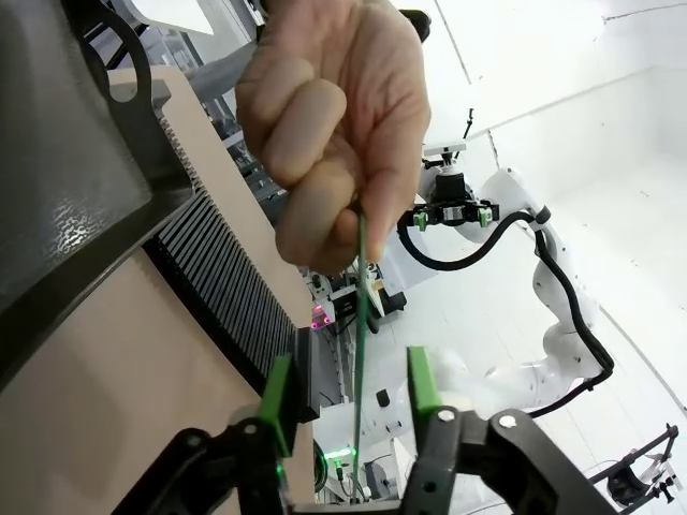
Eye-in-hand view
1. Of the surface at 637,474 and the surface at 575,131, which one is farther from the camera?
the surface at 575,131
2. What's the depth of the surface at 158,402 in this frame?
0.29 m
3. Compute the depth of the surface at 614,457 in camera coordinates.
2.00 m
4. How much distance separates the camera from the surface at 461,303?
4.06 m
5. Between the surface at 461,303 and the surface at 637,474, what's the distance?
3.22 m
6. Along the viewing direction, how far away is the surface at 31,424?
0.17 m
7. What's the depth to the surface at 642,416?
2.09 m
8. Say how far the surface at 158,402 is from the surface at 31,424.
0.13 m
